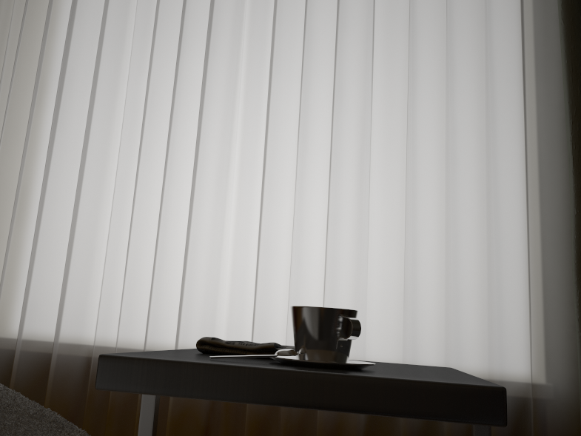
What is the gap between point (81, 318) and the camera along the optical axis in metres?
2.10

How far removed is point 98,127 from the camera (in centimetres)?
220

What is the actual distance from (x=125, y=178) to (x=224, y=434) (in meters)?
0.87

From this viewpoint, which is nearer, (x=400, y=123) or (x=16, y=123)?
(x=400, y=123)

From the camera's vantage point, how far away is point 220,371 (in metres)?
0.82

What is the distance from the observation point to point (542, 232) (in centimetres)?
177

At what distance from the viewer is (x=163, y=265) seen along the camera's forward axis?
2.05m

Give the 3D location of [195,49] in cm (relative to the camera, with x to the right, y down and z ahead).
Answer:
(-32, -58, 219)

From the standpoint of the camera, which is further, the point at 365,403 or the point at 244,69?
the point at 244,69

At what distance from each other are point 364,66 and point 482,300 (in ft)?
2.50

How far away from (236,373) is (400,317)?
3.63 ft

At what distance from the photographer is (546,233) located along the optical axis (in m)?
1.77

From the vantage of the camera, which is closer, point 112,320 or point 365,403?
point 365,403

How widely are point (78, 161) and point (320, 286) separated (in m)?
0.97

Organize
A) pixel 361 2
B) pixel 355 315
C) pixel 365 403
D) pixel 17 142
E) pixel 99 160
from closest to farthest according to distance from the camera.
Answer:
pixel 365 403 → pixel 355 315 → pixel 361 2 → pixel 99 160 → pixel 17 142

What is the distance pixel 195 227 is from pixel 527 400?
41.0 inches

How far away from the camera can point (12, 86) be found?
7.65 ft

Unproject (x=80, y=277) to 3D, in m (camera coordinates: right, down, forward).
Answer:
(-0.68, 0.19, 2.11)

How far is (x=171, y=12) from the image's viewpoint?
2.24 meters

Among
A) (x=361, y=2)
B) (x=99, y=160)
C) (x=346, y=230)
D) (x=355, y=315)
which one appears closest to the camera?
(x=355, y=315)

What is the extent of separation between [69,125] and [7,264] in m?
0.52

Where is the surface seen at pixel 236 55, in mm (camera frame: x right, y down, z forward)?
(-178, -537, 2119)

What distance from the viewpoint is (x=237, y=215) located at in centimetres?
203
